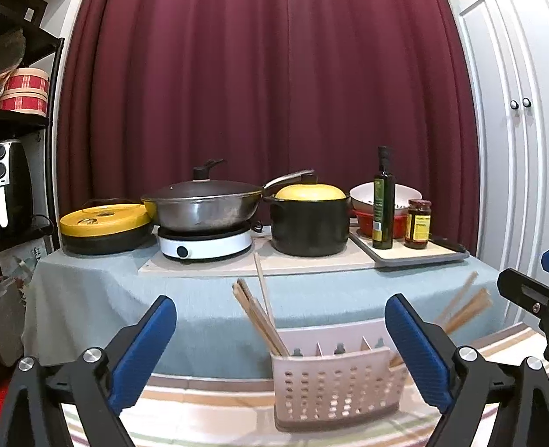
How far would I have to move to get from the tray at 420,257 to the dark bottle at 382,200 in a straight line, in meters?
approx. 0.174 meters
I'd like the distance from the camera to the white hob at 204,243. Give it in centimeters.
approx. 60.5 centimeters
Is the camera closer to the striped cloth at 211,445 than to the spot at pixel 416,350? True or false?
false
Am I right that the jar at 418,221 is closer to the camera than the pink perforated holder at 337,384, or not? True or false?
false
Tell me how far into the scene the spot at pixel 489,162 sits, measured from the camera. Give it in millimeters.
approx. 852 millimeters
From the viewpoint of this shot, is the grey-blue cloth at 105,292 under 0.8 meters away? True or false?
true
